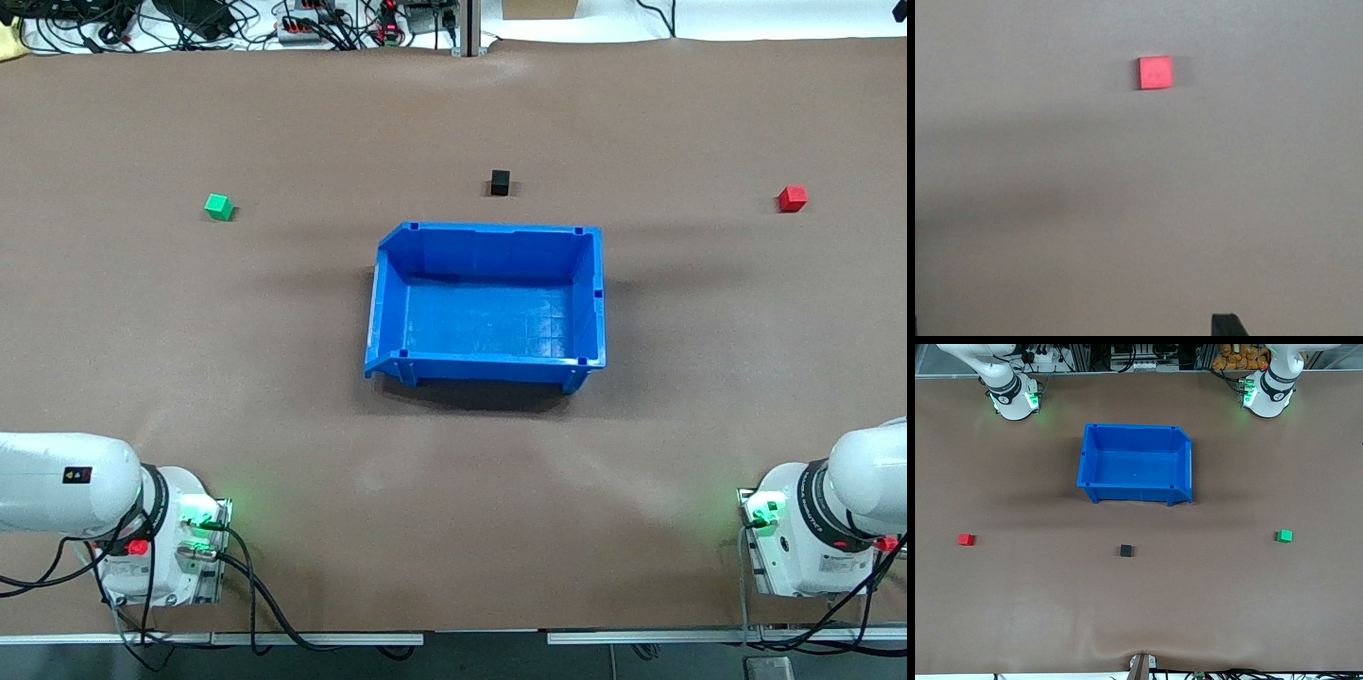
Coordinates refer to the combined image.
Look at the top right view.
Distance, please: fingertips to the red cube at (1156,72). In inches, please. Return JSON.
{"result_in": 17.2}
